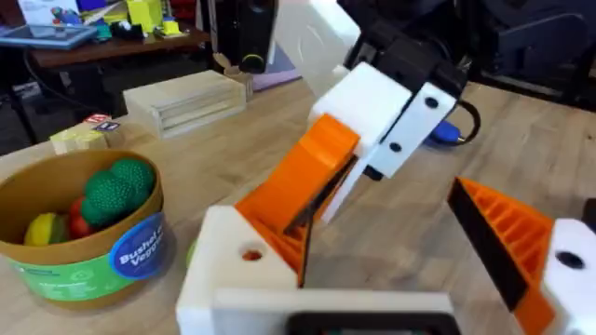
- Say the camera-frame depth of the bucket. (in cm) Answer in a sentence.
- The camera is 26.2 centimetres from the bucket.
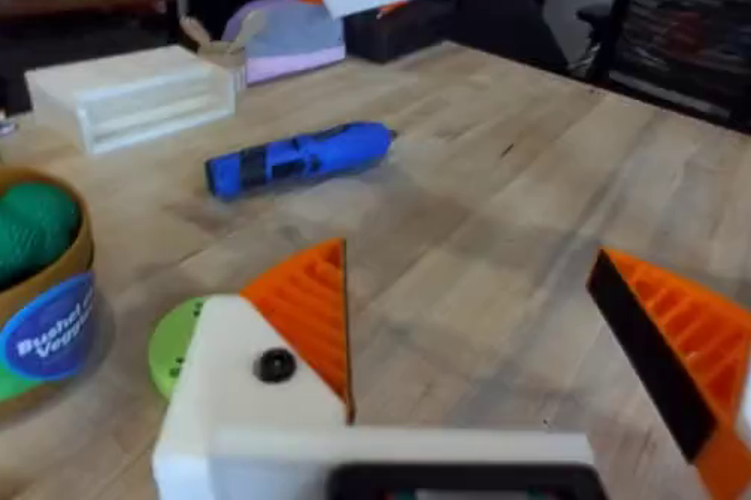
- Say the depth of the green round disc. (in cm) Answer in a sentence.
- The camera is 34.2 centimetres from the green round disc.
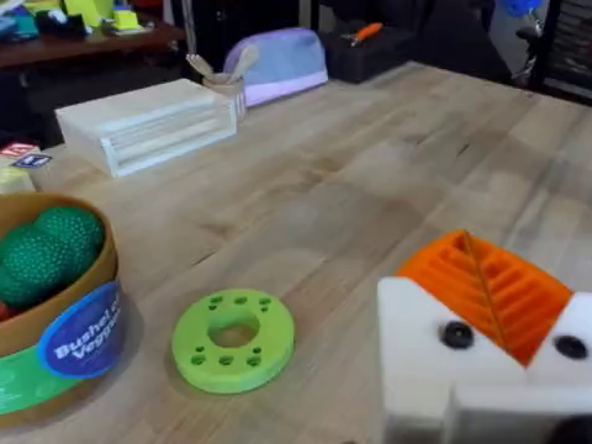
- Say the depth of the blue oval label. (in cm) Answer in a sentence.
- The camera is 27.0 centimetres from the blue oval label.
